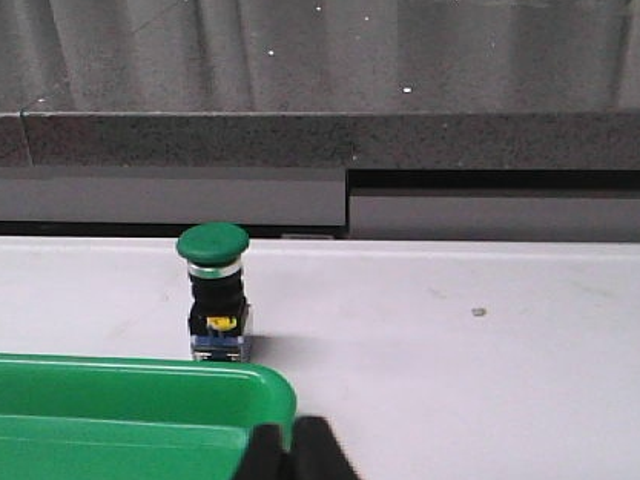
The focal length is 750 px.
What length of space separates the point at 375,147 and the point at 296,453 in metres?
0.425

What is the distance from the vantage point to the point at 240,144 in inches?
20.42

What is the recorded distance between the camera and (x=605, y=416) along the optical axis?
382mm

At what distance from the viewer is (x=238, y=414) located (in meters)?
0.373

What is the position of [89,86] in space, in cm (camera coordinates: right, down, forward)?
(-17.6, -11.7, 57.7)

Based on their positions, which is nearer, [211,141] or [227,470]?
[227,470]

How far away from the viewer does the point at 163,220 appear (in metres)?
0.569

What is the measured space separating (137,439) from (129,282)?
0.161 m

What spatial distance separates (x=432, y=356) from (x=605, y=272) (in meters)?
0.152

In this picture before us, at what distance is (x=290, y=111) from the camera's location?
51.2cm

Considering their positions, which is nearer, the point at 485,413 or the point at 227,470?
the point at 227,470

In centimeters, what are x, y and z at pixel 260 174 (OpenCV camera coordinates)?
(-4.3, -4.7, 53.7)

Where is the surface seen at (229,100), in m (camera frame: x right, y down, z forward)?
(-0.064, -0.098, 0.536)

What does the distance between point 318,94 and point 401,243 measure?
0.122 m

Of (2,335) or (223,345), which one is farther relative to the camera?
(2,335)

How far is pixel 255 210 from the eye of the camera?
0.560 metres

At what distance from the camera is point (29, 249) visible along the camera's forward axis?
1.823ft

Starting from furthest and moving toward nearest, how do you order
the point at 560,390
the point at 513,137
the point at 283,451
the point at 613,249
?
the point at 613,249 > the point at 513,137 > the point at 560,390 > the point at 283,451

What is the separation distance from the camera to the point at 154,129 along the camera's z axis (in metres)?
0.518

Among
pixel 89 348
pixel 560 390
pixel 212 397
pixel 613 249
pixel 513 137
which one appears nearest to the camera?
pixel 212 397

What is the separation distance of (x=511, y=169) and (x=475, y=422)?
19.8 cm

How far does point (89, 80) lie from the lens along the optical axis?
1.934 feet

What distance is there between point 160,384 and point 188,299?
0.118 meters
